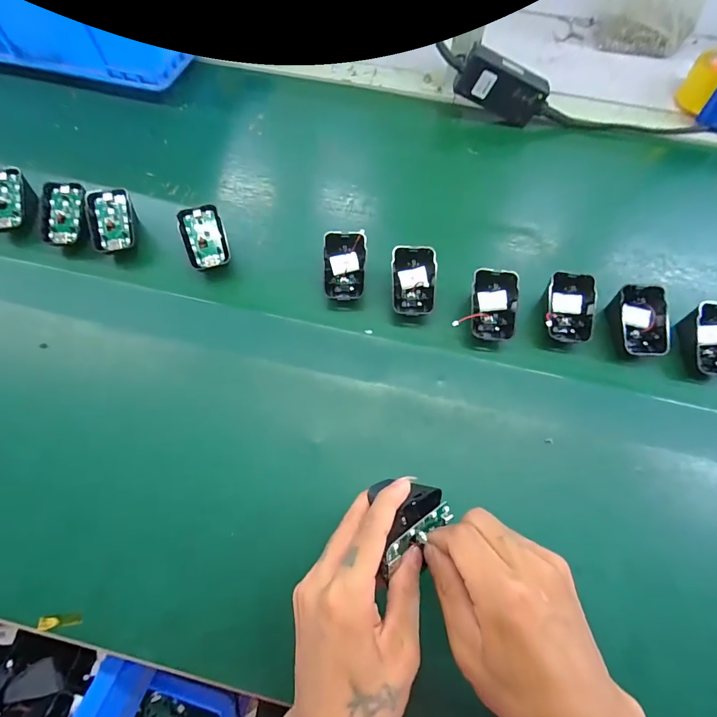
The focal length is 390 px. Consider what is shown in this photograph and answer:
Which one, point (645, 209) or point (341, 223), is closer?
point (645, 209)

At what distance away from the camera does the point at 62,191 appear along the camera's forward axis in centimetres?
43.0

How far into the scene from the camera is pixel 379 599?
23.6 centimetres

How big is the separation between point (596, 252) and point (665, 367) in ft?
1.27

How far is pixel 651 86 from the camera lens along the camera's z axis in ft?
1.94

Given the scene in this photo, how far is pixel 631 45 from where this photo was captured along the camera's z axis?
61.2cm

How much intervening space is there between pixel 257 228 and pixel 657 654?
1.761 feet

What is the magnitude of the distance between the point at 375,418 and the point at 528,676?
0.699 feet

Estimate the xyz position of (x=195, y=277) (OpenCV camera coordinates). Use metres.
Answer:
(-0.182, -0.091, 0.435)

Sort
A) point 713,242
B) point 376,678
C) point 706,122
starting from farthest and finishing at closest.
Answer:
point 713,242, point 706,122, point 376,678

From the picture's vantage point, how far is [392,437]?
1.185ft

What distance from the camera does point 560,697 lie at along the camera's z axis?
185mm

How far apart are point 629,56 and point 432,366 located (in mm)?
652

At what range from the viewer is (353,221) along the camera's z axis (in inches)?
30.75

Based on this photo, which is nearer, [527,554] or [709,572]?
[527,554]

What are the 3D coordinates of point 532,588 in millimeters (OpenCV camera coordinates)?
(89, 118, 199)

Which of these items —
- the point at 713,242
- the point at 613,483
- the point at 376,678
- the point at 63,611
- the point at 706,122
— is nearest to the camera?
the point at 376,678

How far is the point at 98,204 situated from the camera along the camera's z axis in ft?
1.40

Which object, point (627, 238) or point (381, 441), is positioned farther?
point (627, 238)

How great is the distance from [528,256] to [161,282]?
2.077 ft

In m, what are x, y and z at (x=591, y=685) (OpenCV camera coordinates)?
(0.117, 0.165, 0.195)

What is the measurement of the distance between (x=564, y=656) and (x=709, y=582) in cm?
21.6

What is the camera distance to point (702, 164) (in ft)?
1.91
